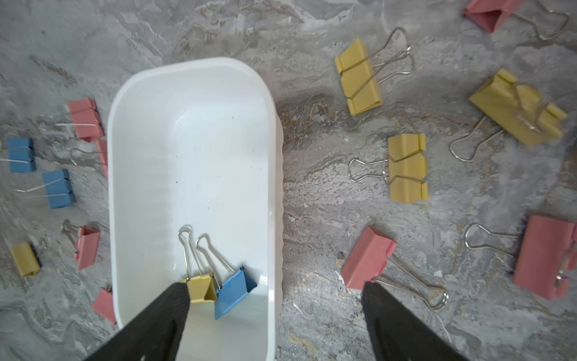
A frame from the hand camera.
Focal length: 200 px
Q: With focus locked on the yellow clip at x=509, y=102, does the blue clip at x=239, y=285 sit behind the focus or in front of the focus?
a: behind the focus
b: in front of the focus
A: a
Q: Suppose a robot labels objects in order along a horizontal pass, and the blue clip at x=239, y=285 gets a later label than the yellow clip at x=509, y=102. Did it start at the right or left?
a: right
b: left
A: a
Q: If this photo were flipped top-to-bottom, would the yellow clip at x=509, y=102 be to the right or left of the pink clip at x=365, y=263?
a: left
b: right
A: b
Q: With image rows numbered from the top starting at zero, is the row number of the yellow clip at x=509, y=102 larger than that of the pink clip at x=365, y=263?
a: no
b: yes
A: a
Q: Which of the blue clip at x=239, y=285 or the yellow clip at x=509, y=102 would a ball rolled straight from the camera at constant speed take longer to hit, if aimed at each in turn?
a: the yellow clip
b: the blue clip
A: b
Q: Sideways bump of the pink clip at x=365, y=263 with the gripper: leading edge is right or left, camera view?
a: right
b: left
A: a
